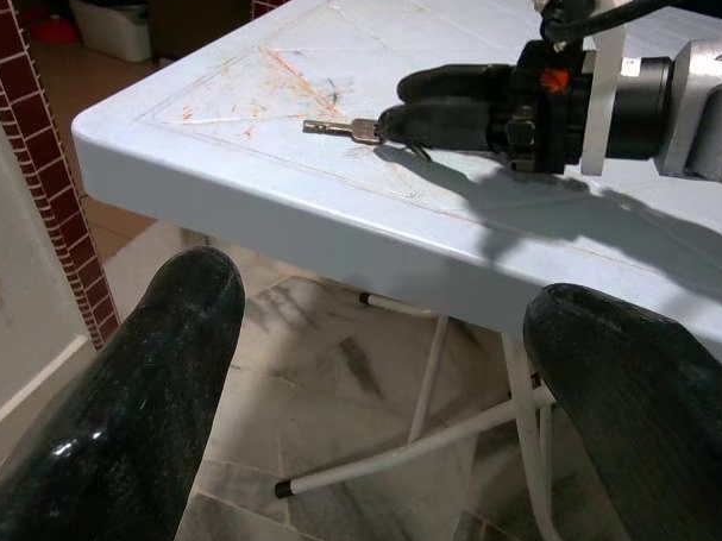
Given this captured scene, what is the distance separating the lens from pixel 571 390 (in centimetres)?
8.6

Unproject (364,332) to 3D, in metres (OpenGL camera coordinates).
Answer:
(0.007, -0.134, -1.055)

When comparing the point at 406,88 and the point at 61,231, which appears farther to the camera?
the point at 61,231

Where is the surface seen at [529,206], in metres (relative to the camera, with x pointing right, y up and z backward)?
(0.089, 0.034, -0.256)

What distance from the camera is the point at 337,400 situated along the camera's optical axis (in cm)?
93.4

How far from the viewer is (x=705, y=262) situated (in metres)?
0.242

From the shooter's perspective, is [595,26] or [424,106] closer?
[595,26]

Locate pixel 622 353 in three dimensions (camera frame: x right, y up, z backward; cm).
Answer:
(4.0, -1.3, -7.4)

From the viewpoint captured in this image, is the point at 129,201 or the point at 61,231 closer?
the point at 129,201

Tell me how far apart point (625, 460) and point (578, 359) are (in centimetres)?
1.9

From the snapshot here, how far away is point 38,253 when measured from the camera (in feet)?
2.391

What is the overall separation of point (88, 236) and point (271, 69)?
58.4 cm

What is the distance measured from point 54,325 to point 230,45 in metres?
0.665

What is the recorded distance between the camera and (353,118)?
0.990 feet

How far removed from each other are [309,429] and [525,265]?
0.751m

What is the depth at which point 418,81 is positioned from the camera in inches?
10.16

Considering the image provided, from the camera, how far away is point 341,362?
3.257 feet

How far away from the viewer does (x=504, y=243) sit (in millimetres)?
232

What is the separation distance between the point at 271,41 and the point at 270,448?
2.304 ft

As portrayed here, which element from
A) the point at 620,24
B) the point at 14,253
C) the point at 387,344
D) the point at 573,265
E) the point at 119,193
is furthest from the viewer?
the point at 387,344

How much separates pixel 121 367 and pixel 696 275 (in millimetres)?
259

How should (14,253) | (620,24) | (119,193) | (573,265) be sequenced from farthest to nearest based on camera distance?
(14,253) → (119,193) → (573,265) → (620,24)

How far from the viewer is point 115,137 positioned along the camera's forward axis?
0.252m
